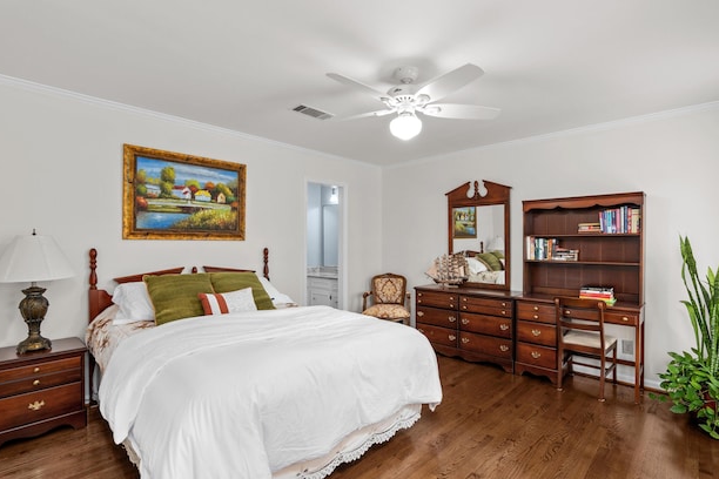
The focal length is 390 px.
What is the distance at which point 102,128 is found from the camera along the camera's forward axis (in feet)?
11.2

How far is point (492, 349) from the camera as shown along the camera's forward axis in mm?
4220

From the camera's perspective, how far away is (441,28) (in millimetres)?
2202

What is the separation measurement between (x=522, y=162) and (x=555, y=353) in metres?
2.15

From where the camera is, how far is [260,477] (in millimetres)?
1822

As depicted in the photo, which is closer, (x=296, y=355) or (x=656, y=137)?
(x=296, y=355)

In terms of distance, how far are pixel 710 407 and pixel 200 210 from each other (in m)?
4.58

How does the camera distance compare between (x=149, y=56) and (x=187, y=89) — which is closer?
(x=149, y=56)

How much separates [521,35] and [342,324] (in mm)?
2226

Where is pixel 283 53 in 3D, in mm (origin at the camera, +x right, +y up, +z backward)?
(-484, 1189, -2514)

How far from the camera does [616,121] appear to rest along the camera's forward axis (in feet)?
12.6

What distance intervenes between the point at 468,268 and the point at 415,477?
3.07 meters

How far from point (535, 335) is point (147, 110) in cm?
428

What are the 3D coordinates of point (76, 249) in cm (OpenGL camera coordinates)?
(-234, -8, -326)

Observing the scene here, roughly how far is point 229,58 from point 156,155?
5.20 feet

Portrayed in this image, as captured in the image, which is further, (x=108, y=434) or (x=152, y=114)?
(x=152, y=114)

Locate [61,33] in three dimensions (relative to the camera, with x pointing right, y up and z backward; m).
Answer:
(-1.73, 1.19, -2.29)

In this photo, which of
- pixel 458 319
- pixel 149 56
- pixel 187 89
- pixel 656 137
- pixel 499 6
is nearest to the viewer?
pixel 499 6

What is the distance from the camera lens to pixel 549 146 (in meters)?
4.32

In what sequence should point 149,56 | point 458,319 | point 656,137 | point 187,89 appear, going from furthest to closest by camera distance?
point 458,319, point 656,137, point 187,89, point 149,56

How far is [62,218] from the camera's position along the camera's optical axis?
320 cm

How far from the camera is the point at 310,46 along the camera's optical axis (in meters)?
2.42

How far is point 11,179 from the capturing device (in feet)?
9.76
